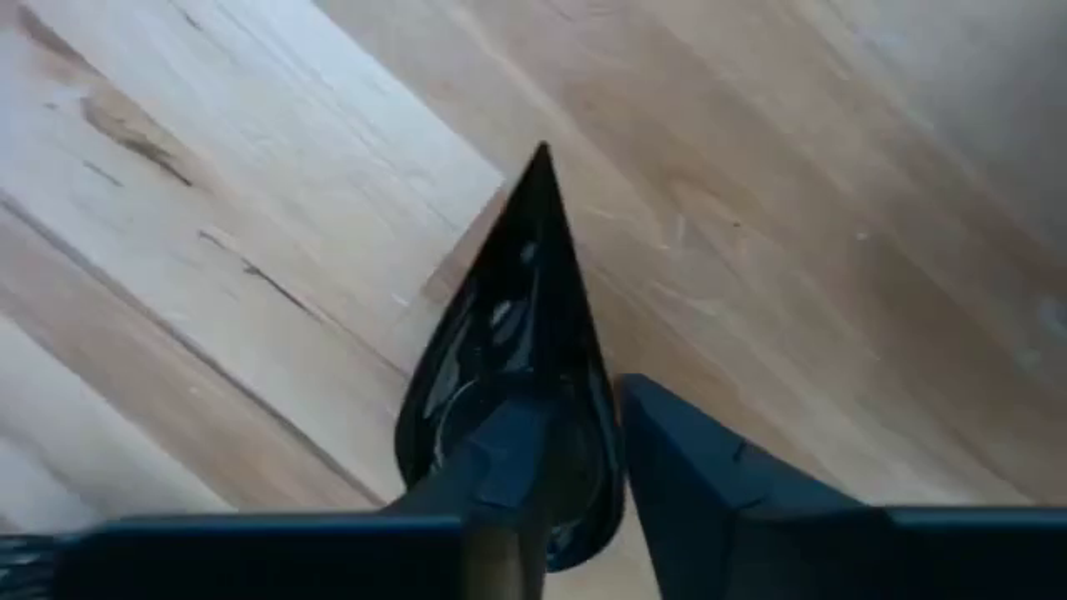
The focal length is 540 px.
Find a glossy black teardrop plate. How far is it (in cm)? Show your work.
Pixel: (512, 342)
Edge pixels: (408, 393), (597, 345)
Apparent span = √((597 − 408)² + (393 − 345)²) = 195 px
Physical span ≈ 3.8 cm
Depth = focal length × physical span / apparent span = 540 × 3.8 / 195 = 10.5 cm
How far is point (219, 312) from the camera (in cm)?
12.9
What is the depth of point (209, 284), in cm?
12.7
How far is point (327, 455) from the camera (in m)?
0.137
